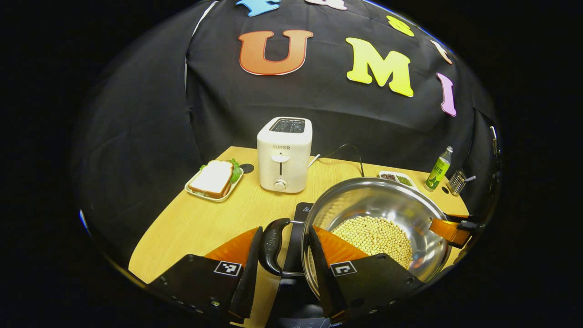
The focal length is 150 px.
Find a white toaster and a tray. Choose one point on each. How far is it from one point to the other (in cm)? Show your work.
White toaster: at (284, 137), depth ≈ 27.7 cm
Tray: at (233, 185), depth ≈ 33.9 cm
Offset across the image ≈ 17.3 cm
Depth offset = 33.9 − 27.7 = 6.2 cm
Distance = √(offset across the image² + depth offset²) = √(17.3² + 6.2²) = 18.4 cm
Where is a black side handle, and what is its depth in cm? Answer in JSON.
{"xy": [270, 247], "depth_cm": 10.6}
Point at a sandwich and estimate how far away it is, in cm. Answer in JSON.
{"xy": [219, 174], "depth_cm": 32.6}
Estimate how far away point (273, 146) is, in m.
0.277
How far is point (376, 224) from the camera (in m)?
0.198
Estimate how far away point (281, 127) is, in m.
0.331
